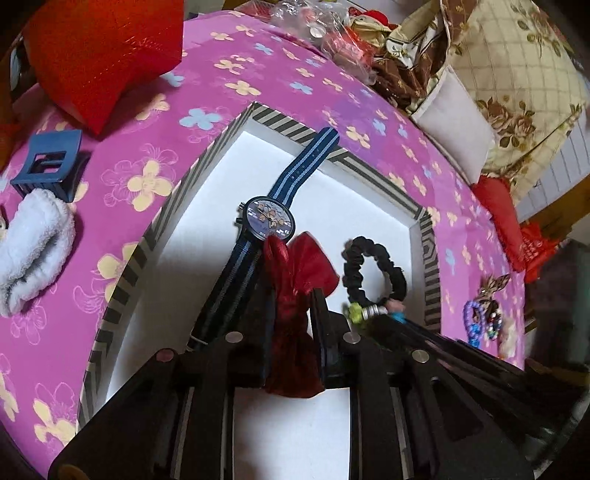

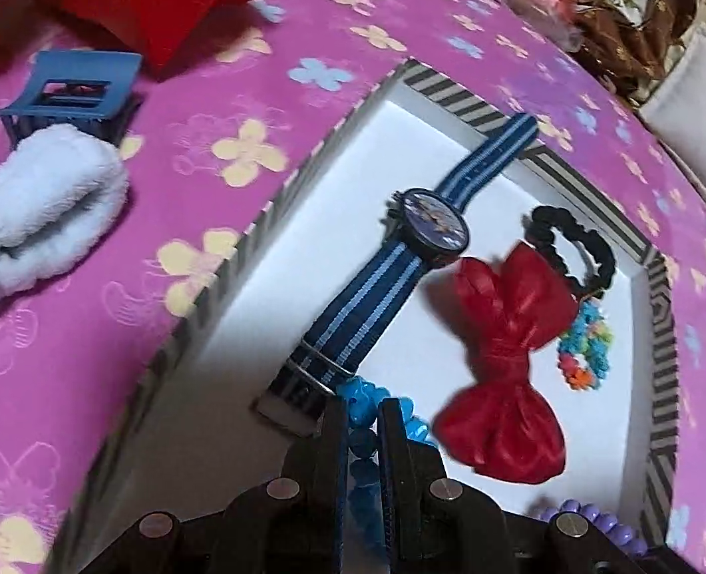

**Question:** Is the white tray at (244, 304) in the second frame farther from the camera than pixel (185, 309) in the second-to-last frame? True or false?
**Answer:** true

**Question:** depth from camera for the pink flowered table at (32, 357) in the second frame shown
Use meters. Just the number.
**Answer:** 0.114

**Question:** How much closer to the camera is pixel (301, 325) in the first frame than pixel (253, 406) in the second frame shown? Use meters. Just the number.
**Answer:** 0.026

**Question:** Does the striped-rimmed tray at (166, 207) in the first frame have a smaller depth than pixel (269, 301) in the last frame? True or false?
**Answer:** true

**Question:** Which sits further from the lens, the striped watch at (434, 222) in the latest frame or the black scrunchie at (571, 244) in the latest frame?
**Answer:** black scrunchie

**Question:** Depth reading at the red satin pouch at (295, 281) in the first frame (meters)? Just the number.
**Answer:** 0.128

